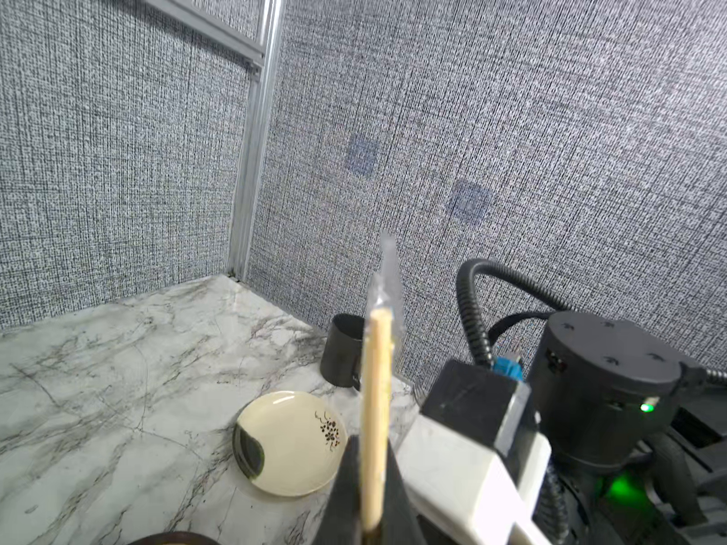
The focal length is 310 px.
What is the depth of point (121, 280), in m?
0.564
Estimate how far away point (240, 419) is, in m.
0.394
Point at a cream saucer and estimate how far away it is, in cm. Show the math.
Position in the image: (293, 439)
Opposite edges: (270, 494), (304, 391)
Span in the image = √((304 - 270)² + (494 - 391)²) = 108 px
Real span ≈ 13.7 cm
Depth = focal length × real span / span in the image = 310 × 13.7 / 108 = 39.3 cm
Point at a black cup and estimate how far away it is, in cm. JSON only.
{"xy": [343, 350], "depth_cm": 49.9}
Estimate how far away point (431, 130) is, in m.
0.554
